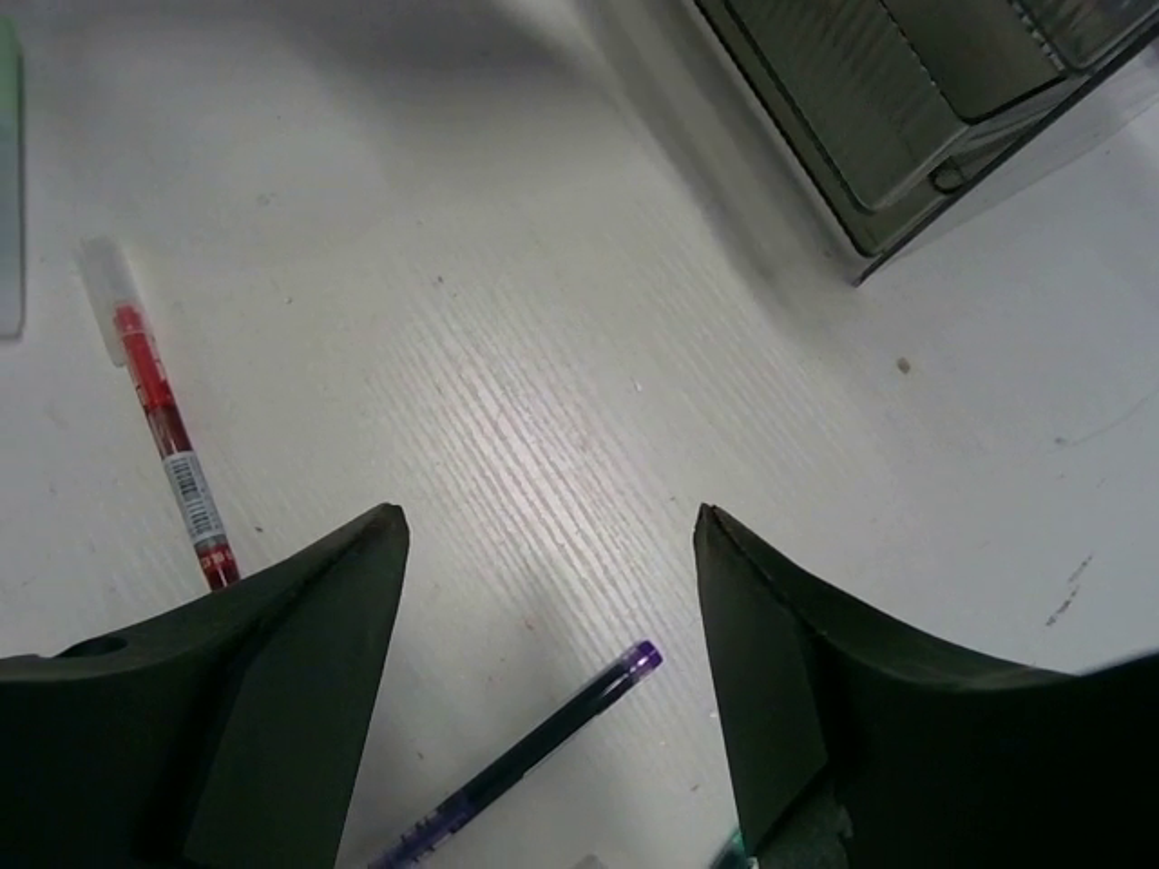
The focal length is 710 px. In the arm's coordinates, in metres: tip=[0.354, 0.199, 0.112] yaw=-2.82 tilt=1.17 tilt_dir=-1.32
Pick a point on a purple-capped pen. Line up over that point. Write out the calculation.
Purple-capped pen: at (641, 659)
Spot straight below the gripper: (514, 571)
Offset right in the image ~ 0.043 m
Offset up in the image ~ -0.029 m
Image right, in the arm's axes = (cos(yaw), sin(yaw)) = (cos(-2.82), sin(-2.82)) = (-0.949, -0.316)
Image up, in the arm's axes = (-sin(yaw), cos(yaw)) = (0.316, -0.949)
Move = offset right * image right + offset up * image up = 0.043 * (-0.949, -0.316) + (-0.029) * (0.316, -0.949) = (-0.050, 0.014) m
Target = tip + move = (0.354, 0.199) + (-0.050, 0.014) = (0.304, 0.213) m
Length of the move = sqrt((-0.050)**2 + 0.014**2) = 0.052 m
Lined up already (within 0.02 m)? 0.052 >= 0.02, so no
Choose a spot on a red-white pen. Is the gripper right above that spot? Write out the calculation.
Red-white pen: at (105, 276)
Spot straight below the gripper: (514, 571)
Offset right in the image ~ -0.145 m
Offset up in the image ~ 0.098 m
Image right, in the arm's axes = (cos(yaw), sin(yaw)) = (cos(-2.82), sin(-2.82)) = (-0.949, -0.316)
Image up, in the arm's axes = (-sin(yaw), cos(yaw)) = (0.316, -0.949)
Move = offset right * image right + offset up * image up = -0.145 * (-0.949, -0.316) + 0.098 * (0.316, -0.949) = (0.169, -0.047) m
Target = tip + move = (0.354, 0.199) + (0.169, -0.047) = (0.523, 0.152) m
Length of the move = sqrt(0.169**2 + (-0.047)**2) = 0.175 m
Lined up (within 0.02 m)? 0.175 >= 0.02, so no
